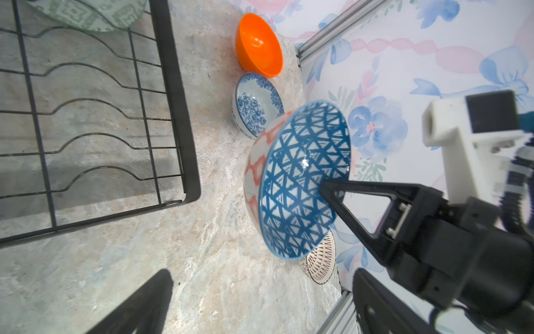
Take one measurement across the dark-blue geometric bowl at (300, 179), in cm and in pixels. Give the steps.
True size ≈ 11.2 cm
Edge pixels: (279, 257), (328, 101)
Size in the image = √((328 - 279)² + (257 - 101)²) = 164 px
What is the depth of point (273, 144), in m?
0.113
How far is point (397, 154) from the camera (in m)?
0.468
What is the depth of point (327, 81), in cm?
57.6
